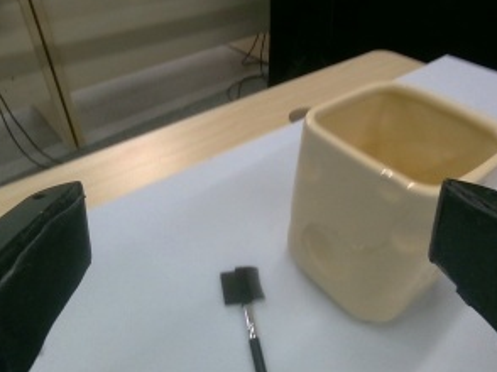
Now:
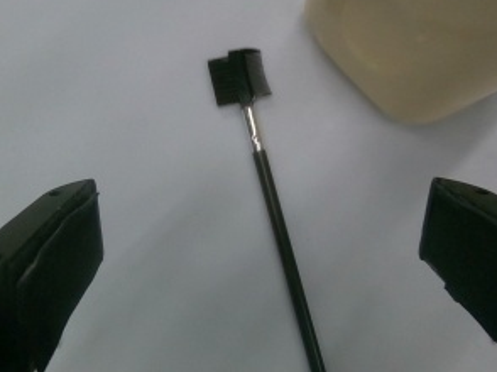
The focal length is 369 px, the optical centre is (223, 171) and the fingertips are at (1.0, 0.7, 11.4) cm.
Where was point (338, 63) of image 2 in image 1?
[313, 277]
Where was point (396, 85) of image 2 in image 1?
[349, 287]
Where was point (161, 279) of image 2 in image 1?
out of view
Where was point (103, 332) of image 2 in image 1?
out of view
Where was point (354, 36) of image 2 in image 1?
[316, 255]
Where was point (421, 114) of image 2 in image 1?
[378, 311]
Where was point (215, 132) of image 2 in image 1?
[221, 324]
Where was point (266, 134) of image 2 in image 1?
[260, 328]
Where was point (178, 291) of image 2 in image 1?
out of view
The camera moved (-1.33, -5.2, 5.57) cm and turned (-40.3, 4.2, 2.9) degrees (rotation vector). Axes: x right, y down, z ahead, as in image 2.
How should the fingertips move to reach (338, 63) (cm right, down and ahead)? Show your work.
In image 1: (313, 277)
Lens distortion: small
Corrected for the turn = (313, 277) rotated by (40.3, -4.2, -2.9) degrees = (286, 1)
Disparity in y = 1 − 63 = -62 px
Pixels from centre = 1 − 171 = -170 px
Depth = (focal length × move down − pixels from centre × move ahead) / disparity = (369 × (-5.2) − (-170) × 5.57) / (-62) = (-1918.8 − (-946.9)) / (-62) = -971.9 / (-62) = 15.7 cm
Right of the camera = (x − centre x) × depth / focal length = (338 − 223) × 15.7 / 369 = 4.9 cm
Down from the camera = (y − centre y) × depth / focal length = (63 − 171) × 15.7 / 369 = -4.6 cm
Offset = (right, down, depth) − fingertips = (4.9, -4.6, 15.7) − (1.0, 0.7, 11.4) = (3.9, -5.3, 4.3) cm
Between the fingers? no
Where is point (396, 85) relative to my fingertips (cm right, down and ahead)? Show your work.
In image 1: (349, 287)
Lens distortion: small
Corrected for the turn = (349, 287) rotated by (40.3, -4.2, -2.9) degrees = (322, 10)
Disparity in y = 10 − 85 = -75 px
Pixels from centre = 10 − 171 = -161 px
Depth = (focal length × move down − pixels from centre × move ahead) / disparity = (369 × (-5.2) − (-161) × 5.57) / (-75) = (-1918.8 − (-896.77)) / (-75) = -1022.03 / (-75) = 13.6 cm
Right of the camera = (x − centre x) × depth / focal length = (396 − 223) × 13.6 / 369 = 6.4 cm
Down from the camera = (y − centre y) × depth / focal length = (85 − 171) × 13.6 / 369 = -3.2 cm
Offset = (right, down, depth) − fingertips = (6.4, -3.2, 13.6) − (1.0, 0.7, 11.4) = (5.4, -3.9, 2.2) cm
Between the fingers? no
